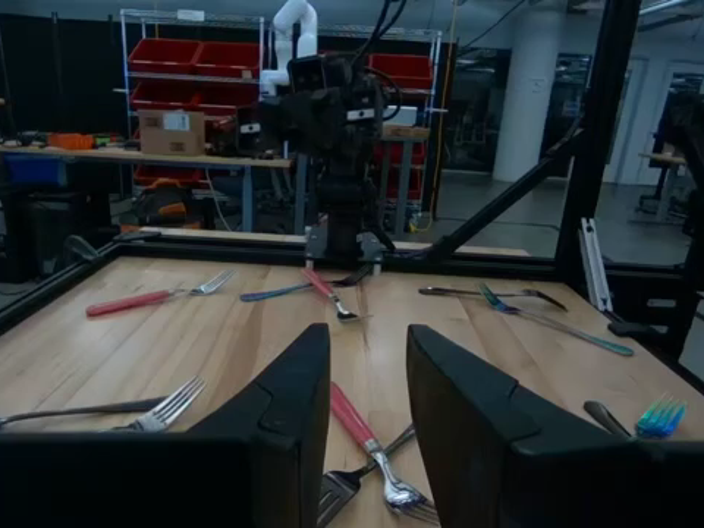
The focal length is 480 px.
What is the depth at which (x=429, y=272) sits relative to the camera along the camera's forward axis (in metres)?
0.77

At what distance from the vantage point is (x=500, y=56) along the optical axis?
5.07m

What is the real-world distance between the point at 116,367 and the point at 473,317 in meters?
0.42

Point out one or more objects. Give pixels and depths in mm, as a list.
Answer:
- red-handled fork (354,421): 389 mm

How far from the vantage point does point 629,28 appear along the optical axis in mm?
660

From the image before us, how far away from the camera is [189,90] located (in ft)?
12.53

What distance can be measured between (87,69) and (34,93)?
461mm

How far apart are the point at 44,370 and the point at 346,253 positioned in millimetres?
445

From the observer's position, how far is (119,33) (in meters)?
3.73

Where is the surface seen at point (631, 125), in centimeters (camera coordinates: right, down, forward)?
(304.6, -151.2, 525.4)

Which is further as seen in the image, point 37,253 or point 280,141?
point 37,253

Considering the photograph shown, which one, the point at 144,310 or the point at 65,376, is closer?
the point at 65,376

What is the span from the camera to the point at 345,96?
0.53 meters

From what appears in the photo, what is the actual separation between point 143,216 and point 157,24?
216.4 centimetres

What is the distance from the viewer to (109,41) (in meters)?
3.72

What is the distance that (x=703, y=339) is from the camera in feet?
8.77

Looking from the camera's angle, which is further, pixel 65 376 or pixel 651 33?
pixel 651 33

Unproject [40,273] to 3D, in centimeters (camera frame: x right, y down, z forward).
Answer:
(-183.0, 5.6, 270.6)
